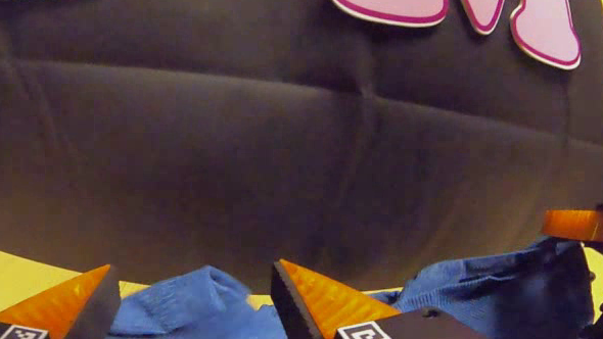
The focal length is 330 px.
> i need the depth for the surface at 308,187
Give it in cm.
28.2 cm
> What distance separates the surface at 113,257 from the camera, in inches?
10.7 in
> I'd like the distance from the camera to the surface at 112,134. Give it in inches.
8.9 in
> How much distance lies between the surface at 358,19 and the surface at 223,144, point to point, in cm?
16.1 cm
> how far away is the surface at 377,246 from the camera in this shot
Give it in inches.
13.6 in
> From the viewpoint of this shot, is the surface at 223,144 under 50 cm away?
yes
